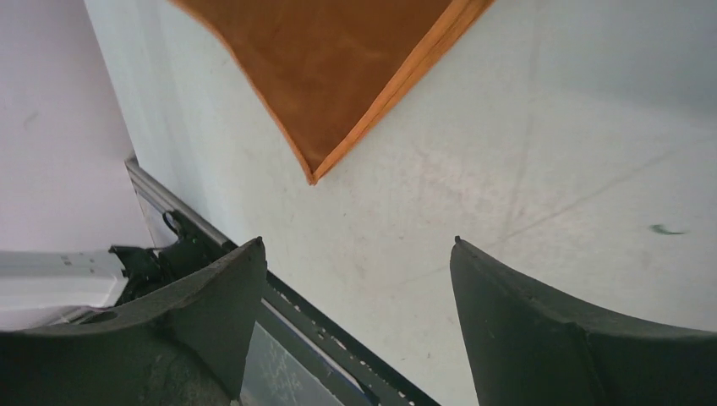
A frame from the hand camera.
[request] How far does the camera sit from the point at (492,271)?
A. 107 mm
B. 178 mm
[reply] A
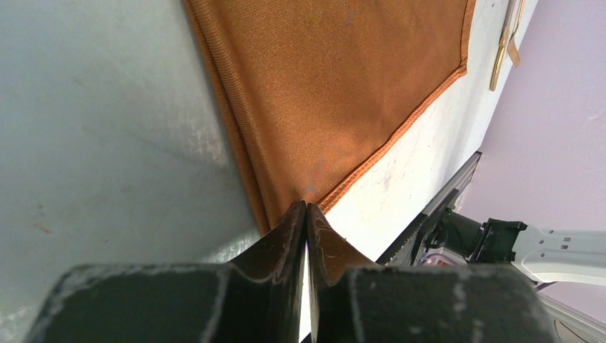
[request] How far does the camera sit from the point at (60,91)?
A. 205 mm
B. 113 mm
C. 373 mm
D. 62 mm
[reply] D
